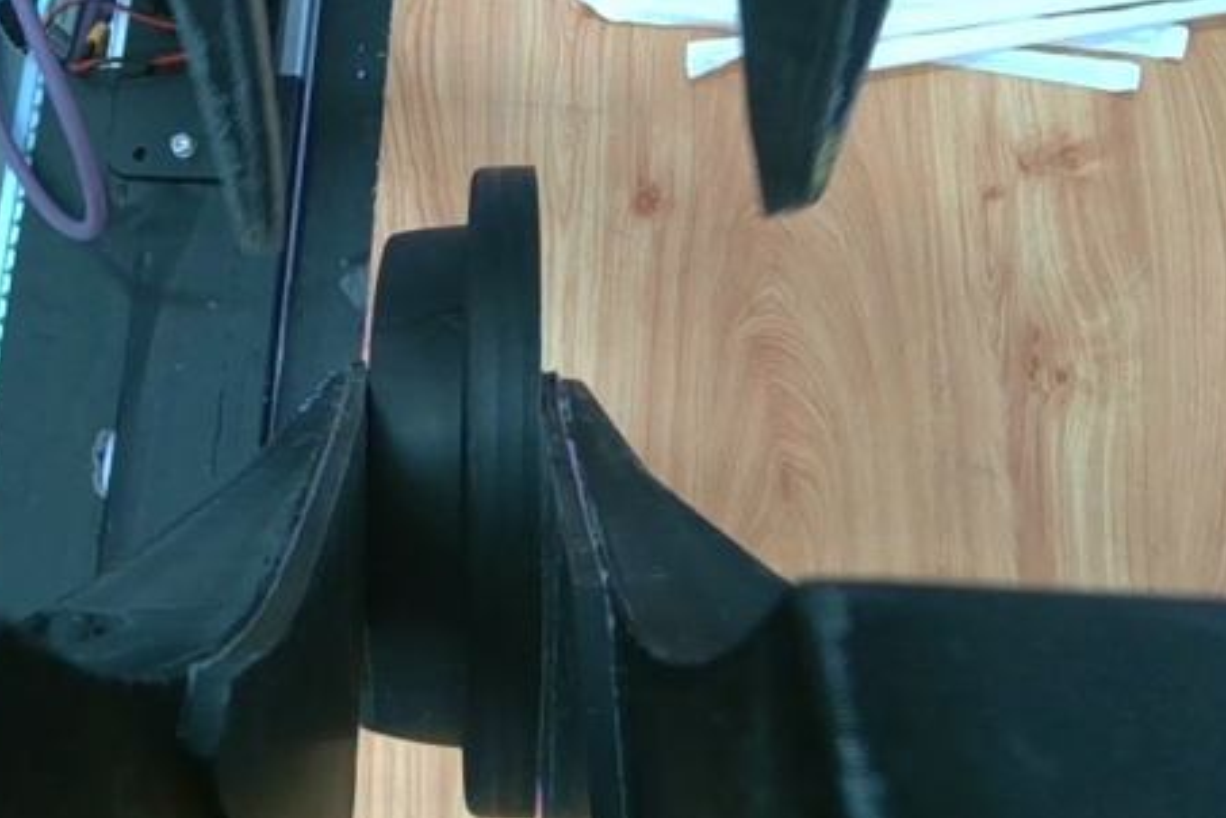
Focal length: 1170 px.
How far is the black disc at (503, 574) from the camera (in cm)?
14.5
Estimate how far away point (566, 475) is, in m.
0.108
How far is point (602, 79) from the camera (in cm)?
51.2
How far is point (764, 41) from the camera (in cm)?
15.3
